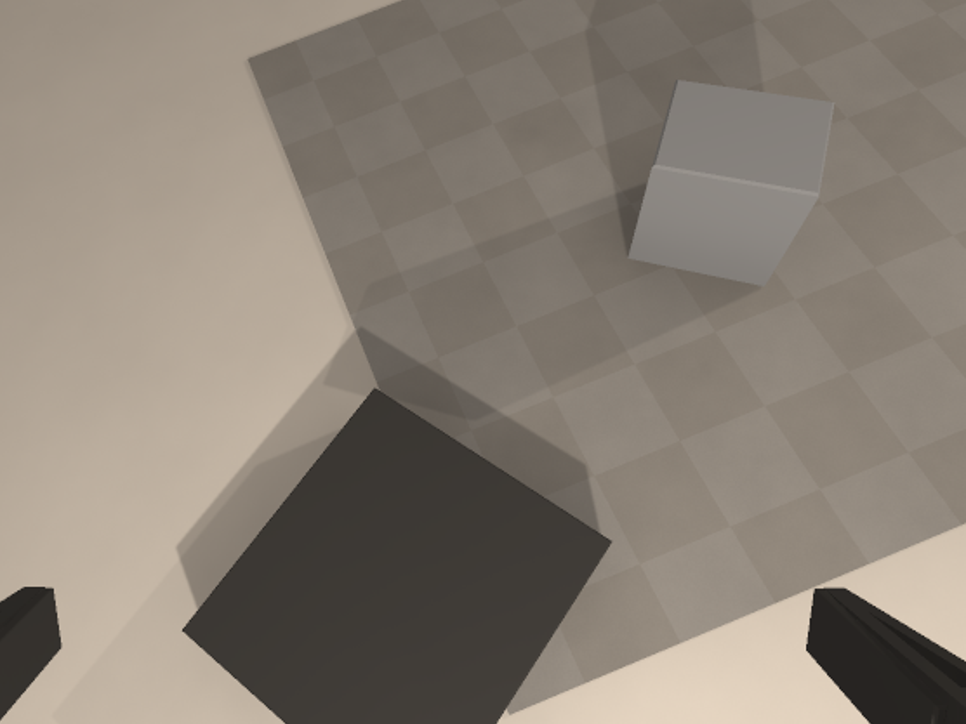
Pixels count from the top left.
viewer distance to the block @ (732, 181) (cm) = 27.1
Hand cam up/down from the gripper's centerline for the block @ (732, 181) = up
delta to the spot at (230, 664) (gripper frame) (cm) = left 7.1, down 10.4 and forward 13.6
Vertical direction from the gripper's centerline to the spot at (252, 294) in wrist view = up
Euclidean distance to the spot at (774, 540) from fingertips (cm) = 22.5
